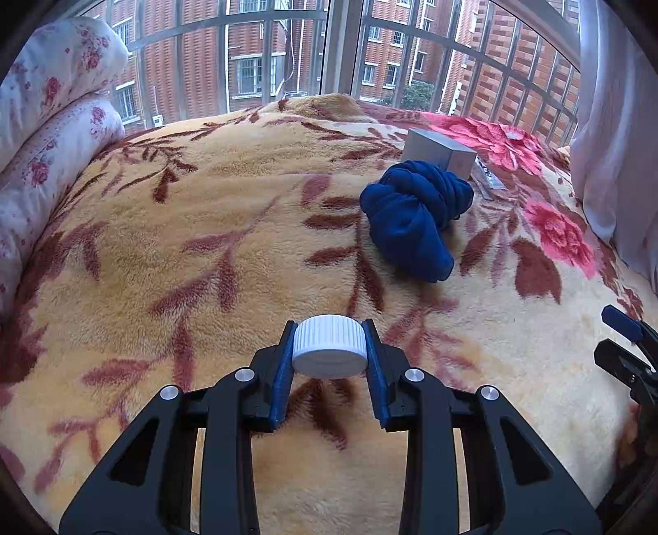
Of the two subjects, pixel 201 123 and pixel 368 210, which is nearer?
pixel 368 210

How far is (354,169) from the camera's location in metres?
0.270

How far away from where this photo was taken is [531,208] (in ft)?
0.966

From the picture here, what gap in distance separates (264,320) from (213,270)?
52 millimetres

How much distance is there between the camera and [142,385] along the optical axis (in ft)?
0.351

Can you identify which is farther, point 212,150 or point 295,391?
point 212,150

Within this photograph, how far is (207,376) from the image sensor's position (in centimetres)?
12.2

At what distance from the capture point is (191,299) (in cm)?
14.7

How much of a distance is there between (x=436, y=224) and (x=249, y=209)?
0.496 feet

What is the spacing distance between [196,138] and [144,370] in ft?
1.067

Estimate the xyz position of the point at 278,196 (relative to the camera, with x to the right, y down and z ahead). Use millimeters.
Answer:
(-47, -64, 218)

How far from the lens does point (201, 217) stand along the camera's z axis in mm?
189

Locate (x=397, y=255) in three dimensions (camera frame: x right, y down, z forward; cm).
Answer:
(4.5, -0.8, 16.9)

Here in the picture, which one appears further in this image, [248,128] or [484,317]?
[248,128]

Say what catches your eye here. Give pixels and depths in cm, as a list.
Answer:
- white bottle cap (330, 346): 9.2 cm
- blanket (247, 231): 18.6 cm

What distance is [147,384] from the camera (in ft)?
0.357

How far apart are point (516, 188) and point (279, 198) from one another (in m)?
0.384

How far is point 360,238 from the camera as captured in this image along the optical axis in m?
0.200
